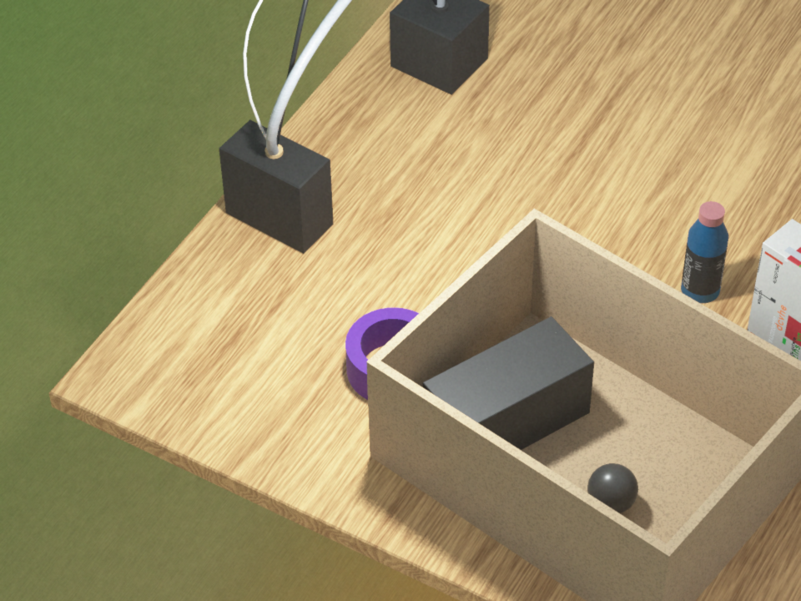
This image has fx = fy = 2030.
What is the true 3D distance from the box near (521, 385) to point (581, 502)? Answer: 23 cm
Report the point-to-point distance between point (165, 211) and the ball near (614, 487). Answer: 144 cm
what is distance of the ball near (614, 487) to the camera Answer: 223 cm
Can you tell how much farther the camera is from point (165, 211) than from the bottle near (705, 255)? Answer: 106 cm
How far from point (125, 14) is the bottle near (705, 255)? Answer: 172 cm
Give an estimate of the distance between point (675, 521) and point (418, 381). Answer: 33 cm
